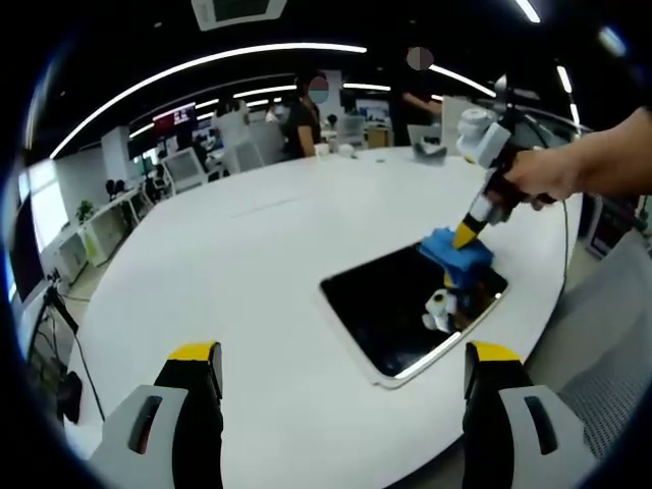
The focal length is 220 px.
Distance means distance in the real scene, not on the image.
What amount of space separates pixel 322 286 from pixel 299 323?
60mm

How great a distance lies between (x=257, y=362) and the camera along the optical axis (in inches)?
7.54

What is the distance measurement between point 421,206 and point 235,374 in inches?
19.07

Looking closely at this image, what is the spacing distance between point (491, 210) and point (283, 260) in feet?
1.022

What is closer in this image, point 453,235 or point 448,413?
point 448,413

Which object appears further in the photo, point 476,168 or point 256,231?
point 476,168

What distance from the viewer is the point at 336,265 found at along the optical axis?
0.319 metres

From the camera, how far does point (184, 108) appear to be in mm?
1818

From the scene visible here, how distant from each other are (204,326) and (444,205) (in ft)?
1.784

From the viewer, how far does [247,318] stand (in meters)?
0.242

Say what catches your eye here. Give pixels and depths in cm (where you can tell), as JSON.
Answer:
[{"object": "round white table", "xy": [234, 265], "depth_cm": 33.7}, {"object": "blue cleaning cloth", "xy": [453, 255], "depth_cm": 28.2}, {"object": "flat mirror", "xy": [408, 311]}, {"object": "grey mesh chair", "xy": [601, 346]}]

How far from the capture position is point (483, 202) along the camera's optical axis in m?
0.219

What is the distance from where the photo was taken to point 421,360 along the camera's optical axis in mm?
177

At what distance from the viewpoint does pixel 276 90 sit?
314.2 centimetres

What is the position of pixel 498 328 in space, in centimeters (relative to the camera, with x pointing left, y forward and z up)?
(-19.1, 19.0, -9.4)

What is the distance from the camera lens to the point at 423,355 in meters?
0.181

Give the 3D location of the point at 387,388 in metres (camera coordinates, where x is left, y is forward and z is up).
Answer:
(-0.046, 0.162, -0.126)

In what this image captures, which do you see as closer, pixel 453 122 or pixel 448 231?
pixel 448 231
